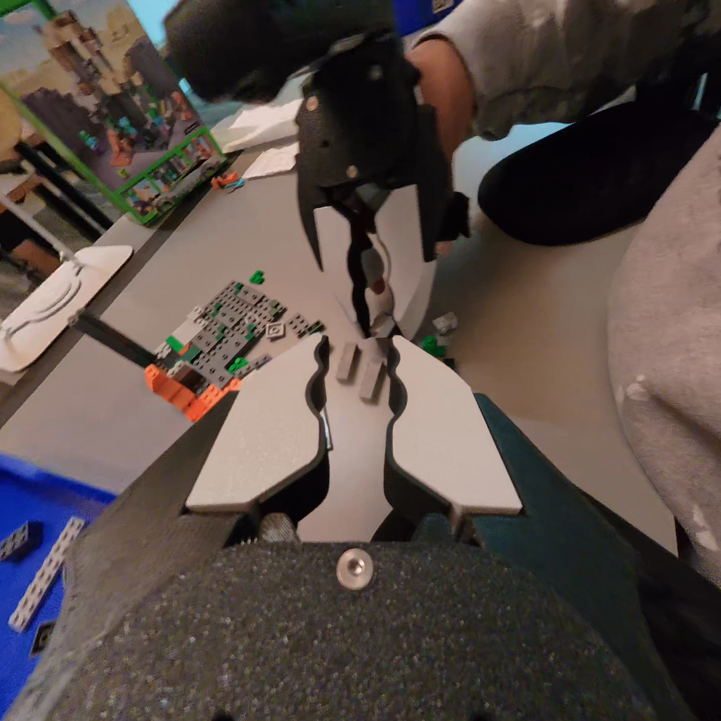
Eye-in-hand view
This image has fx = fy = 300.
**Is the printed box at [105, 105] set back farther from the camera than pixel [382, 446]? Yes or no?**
Yes

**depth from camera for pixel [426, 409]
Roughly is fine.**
9 cm

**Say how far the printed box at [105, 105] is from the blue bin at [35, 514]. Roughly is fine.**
51 cm

